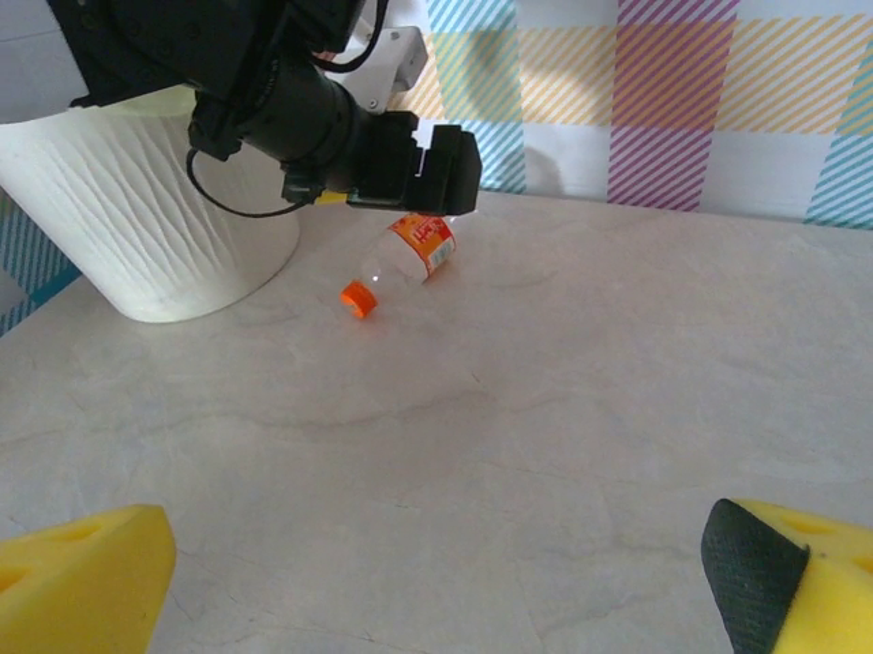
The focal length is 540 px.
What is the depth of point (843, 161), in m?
0.44
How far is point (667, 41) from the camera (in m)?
0.43
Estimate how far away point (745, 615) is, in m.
0.08
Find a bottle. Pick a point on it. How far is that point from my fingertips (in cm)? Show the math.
Where the fingertips would meet: at (438, 530), depth ≈ 9.3 cm
Bottle: at (411, 251), depth ≈ 47.5 cm
Ahead = object depth − fingertip depth = 47.5 − 9.3 = 38.2 cm
Right of the fingertips ≈ -1.8 cm
Down from the fingertips ≈ -10.4 cm
Straight-line distance = √(ahead² + right² + down²) = √(38.2² + (-1.8)² + (-10.4)²) = 39.6 cm
